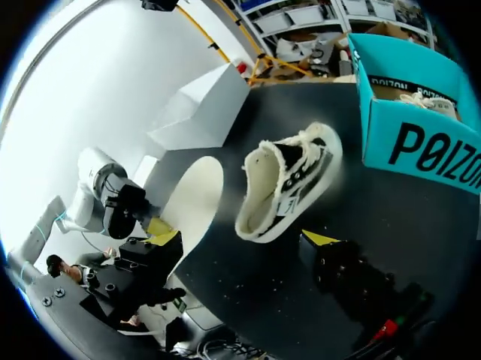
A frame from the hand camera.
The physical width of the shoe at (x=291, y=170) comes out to 13.0 cm.
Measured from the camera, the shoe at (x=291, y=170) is 20.5 cm away.
